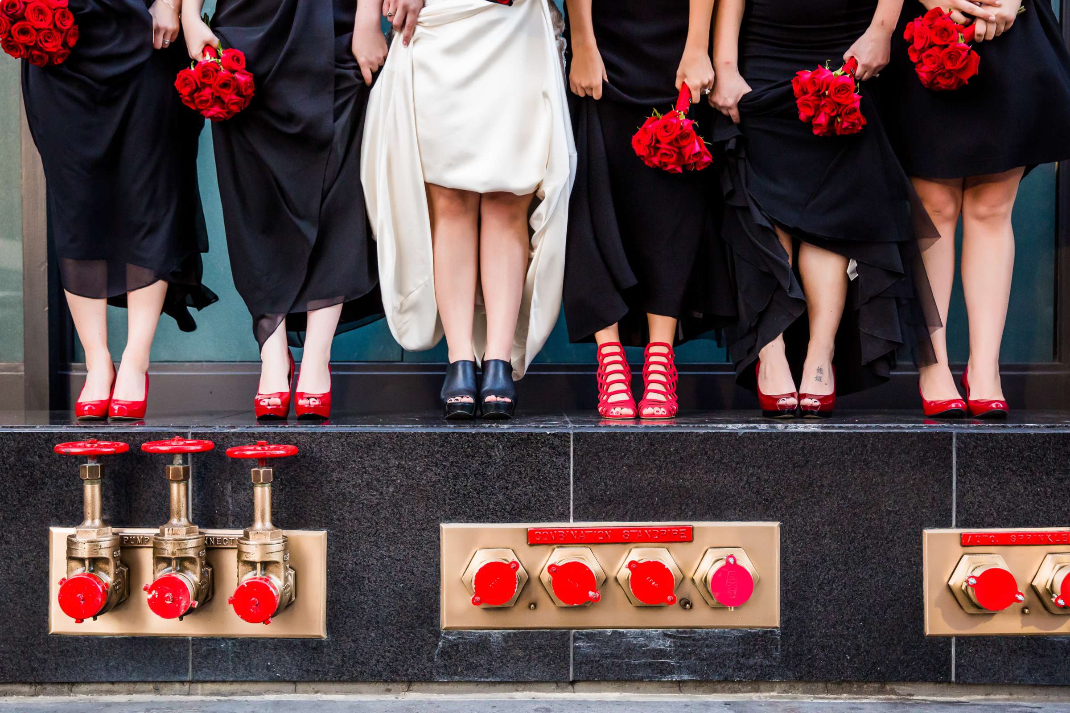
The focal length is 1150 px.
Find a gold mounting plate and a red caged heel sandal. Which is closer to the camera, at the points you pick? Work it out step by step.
Gold mounting plate: at (610, 593), depth ~ 258.1 cm
Red caged heel sandal: at (659, 382), depth ~ 308.6 cm
Comparison: 258.1 < 308.6
Closer to the camera: gold mounting plate
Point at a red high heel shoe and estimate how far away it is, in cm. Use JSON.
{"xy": [612, 379], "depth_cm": 308.1}
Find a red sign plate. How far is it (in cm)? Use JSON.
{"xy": [607, 534], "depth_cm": 258.3}
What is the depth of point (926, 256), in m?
3.134
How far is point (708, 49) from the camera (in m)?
3.209
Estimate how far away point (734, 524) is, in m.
2.595
